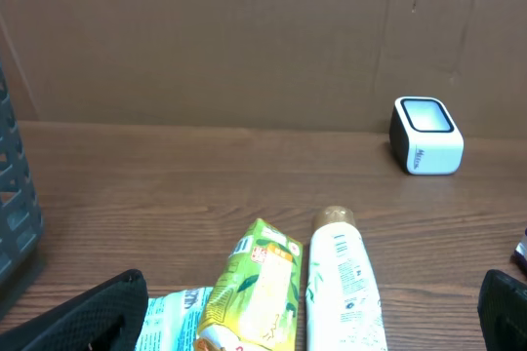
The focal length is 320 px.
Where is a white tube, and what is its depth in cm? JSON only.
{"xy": [344, 313], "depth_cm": 23.6}
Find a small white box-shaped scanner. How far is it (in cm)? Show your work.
Pixel: (425, 135)
Endpoints: (389, 135), (461, 135)
Size in pixels = 461 - 389 = 72 px
Real size ≈ 11.0 cm
Depth = focal length · real size / size in pixels = 320 · 11.0 / 72 = 48.9 cm
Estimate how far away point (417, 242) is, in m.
0.365
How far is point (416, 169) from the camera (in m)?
0.491
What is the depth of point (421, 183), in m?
0.478
